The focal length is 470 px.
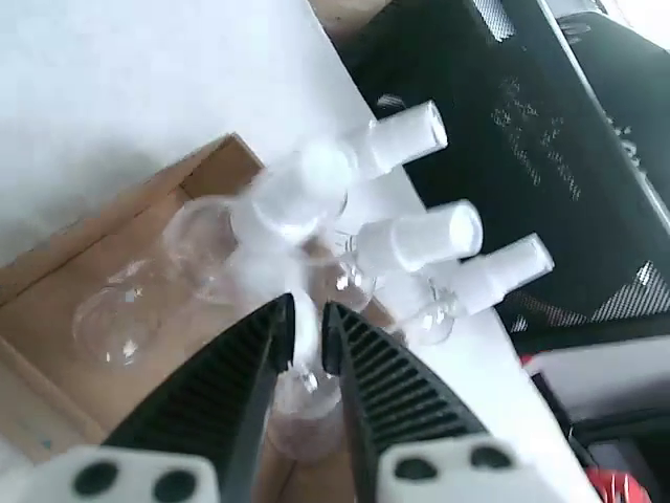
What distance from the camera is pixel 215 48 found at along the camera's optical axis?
356 millimetres

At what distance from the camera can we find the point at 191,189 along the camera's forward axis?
0.269m

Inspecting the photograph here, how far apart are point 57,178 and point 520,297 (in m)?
0.494

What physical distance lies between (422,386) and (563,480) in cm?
43.6

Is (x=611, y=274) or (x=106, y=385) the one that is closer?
(x=106, y=385)

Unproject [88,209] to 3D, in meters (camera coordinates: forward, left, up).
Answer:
(0.228, 0.123, 0.021)

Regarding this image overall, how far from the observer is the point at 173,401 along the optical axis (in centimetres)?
9.1

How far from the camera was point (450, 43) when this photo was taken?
0.543 metres

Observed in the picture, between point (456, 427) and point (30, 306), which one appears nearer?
point (456, 427)

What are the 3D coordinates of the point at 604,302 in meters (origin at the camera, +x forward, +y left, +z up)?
(0.491, -0.269, -0.052)

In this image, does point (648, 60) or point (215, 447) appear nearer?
point (215, 447)

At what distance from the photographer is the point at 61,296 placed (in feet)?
0.660

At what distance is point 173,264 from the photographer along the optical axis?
24.4 cm

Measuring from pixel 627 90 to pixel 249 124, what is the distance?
54.3 cm

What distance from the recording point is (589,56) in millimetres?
670

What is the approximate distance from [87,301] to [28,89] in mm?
114

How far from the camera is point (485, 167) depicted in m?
0.536
